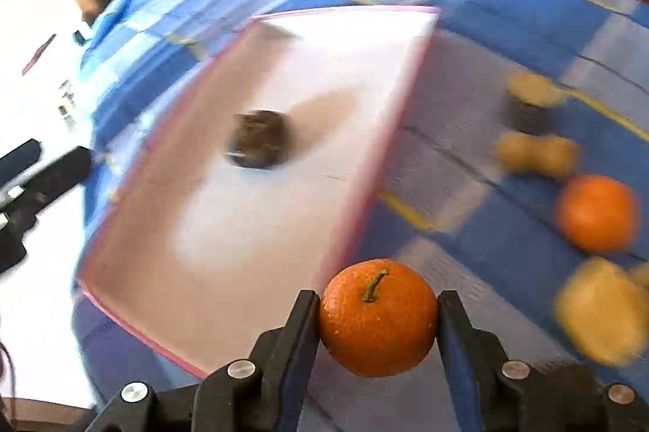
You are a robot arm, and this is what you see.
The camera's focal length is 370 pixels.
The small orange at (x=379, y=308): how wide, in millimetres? 36 millimetres
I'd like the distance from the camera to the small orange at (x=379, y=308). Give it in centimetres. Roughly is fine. 10 centimetres
